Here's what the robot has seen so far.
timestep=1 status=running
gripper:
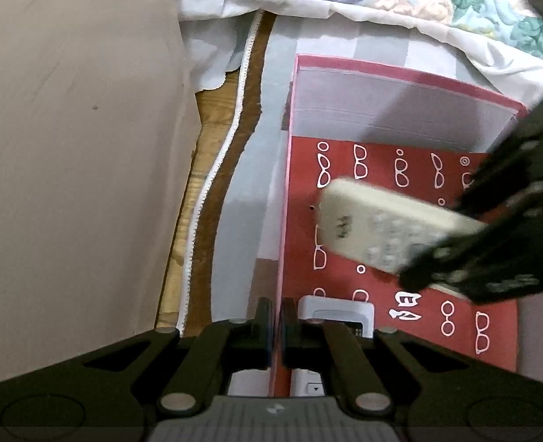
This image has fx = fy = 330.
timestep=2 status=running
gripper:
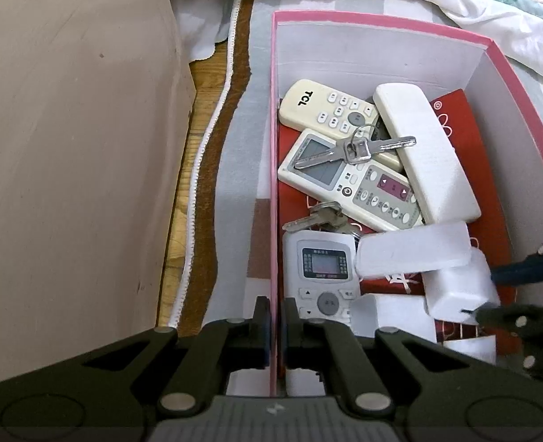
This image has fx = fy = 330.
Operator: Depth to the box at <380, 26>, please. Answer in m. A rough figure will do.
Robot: 0.23 meters
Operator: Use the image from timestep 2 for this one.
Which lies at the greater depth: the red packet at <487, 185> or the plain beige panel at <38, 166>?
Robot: The red packet
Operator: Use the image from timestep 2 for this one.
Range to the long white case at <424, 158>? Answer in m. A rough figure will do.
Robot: 0.24 meters
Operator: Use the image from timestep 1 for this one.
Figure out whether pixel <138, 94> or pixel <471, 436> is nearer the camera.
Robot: Pixel <471, 436>
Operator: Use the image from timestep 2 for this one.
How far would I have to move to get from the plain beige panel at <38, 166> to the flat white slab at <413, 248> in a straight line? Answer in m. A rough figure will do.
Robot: 0.23 meters
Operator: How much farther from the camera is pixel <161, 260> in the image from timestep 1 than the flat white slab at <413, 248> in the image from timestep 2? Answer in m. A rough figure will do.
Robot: 0.04 meters
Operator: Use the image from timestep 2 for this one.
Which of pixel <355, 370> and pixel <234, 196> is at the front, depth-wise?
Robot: Pixel <355, 370>
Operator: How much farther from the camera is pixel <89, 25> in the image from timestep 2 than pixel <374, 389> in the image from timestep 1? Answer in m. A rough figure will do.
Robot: 0.07 meters
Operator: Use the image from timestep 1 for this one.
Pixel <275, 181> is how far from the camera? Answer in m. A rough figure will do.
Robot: 0.29 meters
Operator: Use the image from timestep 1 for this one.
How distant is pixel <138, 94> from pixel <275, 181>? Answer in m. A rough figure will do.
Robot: 0.15 meters
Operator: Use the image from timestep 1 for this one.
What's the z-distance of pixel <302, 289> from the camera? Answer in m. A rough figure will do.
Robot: 0.23 meters
